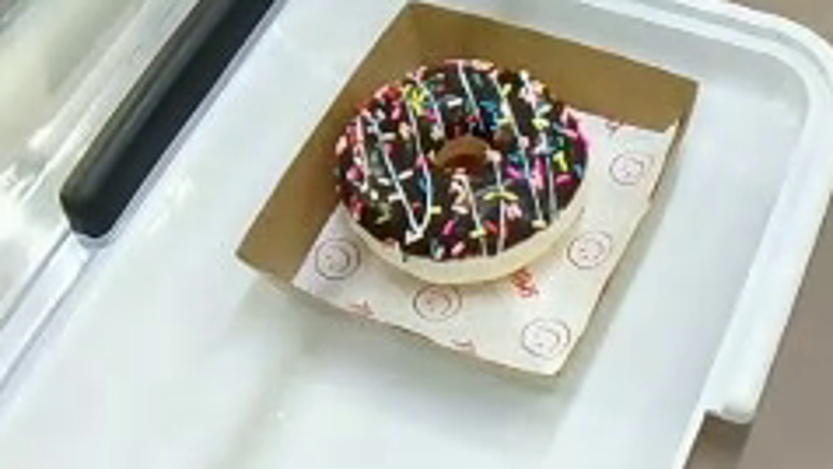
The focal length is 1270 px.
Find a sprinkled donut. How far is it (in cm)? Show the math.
Location: (460, 166)
Edges: (337, 171), (586, 171)
Apparent span = 586 − 337 = 249 px
True span ≈ 9.2 cm
Depth = focal length × true span / apparent span = 1270 × 9.2 / 249 = 46.9 cm
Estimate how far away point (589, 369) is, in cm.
44.8
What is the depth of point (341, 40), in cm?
55.4
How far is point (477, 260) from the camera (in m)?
0.449
